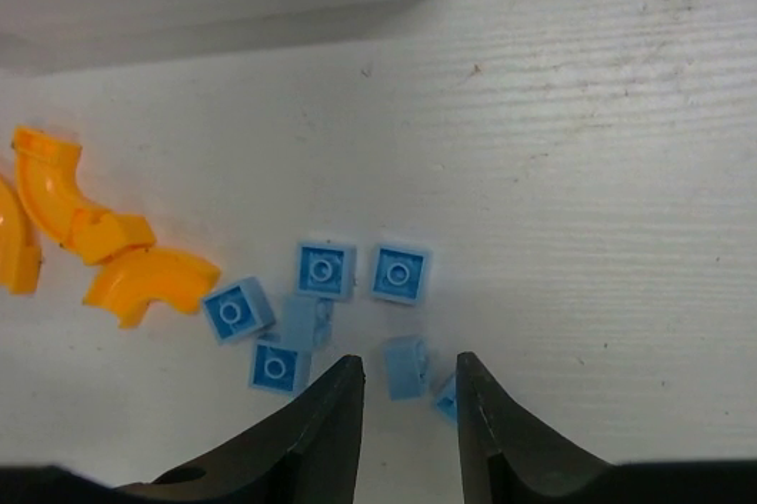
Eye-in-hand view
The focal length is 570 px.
The remaining forward travel before the fingers are even with the blue lego seen at (240, 310) is 1 inch.
Right now, the orange curved lego seen at (144, 274) is 4 inches from the gripper tips.
